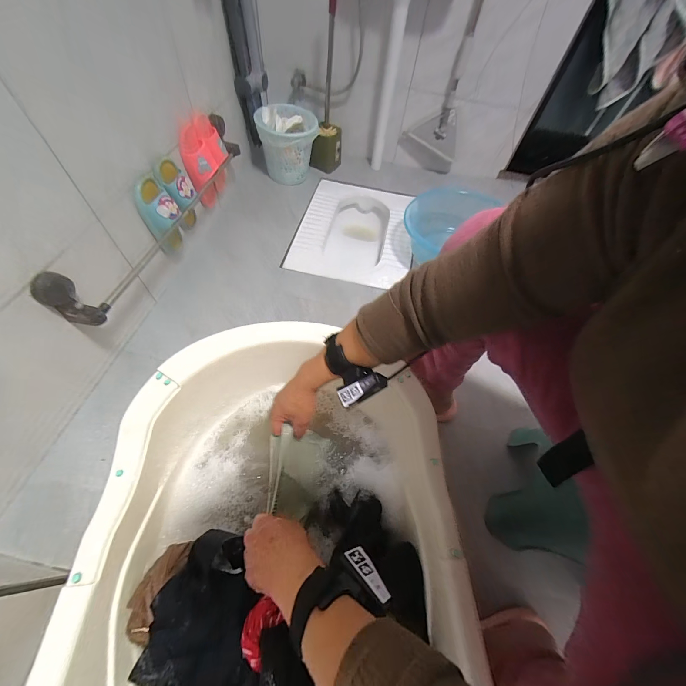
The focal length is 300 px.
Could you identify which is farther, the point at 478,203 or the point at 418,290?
the point at 478,203

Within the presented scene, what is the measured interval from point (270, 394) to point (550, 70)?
148.7 cm

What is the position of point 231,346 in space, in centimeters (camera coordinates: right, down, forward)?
(-21.1, 0.7, 56.0)

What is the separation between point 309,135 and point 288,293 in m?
0.625

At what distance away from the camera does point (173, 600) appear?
382 millimetres

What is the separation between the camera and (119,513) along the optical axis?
1.392 ft

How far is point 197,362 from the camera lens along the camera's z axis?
0.539 metres

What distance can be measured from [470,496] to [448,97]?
4.615ft

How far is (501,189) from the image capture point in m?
1.386

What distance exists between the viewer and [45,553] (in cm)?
53.3

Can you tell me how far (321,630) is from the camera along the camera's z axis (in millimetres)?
248

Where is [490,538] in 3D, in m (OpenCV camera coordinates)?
(0.313, 0.416, 0.630)

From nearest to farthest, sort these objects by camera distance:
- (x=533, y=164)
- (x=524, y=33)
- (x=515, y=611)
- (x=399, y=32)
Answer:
(x=515, y=611) < (x=524, y=33) < (x=399, y=32) < (x=533, y=164)

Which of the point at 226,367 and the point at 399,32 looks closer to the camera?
the point at 226,367

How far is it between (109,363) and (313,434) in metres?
0.553

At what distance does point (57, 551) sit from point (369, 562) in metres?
0.604

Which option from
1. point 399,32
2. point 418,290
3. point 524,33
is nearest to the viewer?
point 418,290

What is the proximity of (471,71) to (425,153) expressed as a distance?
29.7 centimetres

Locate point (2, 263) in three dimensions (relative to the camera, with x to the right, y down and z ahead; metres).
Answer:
(-0.554, -0.130, 0.482)

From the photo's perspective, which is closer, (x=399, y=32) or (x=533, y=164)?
(x=399, y=32)

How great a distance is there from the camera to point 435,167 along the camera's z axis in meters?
1.338

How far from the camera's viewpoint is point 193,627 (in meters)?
0.375

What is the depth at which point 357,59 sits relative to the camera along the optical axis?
1.144 m
